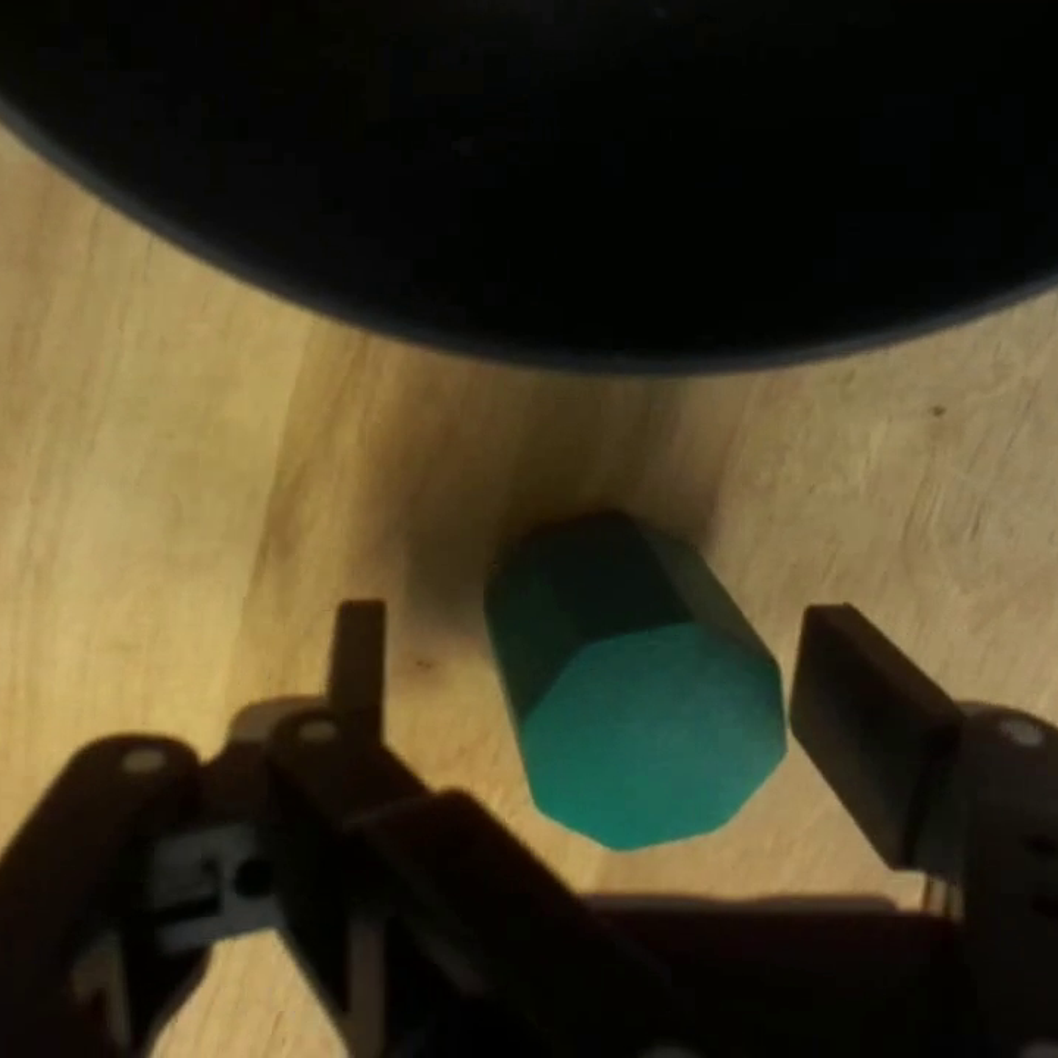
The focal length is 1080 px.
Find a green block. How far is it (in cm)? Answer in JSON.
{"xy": [641, 673], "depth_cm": 14.6}
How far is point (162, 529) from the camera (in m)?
0.175
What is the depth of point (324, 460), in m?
0.171
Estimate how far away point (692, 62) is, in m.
0.141
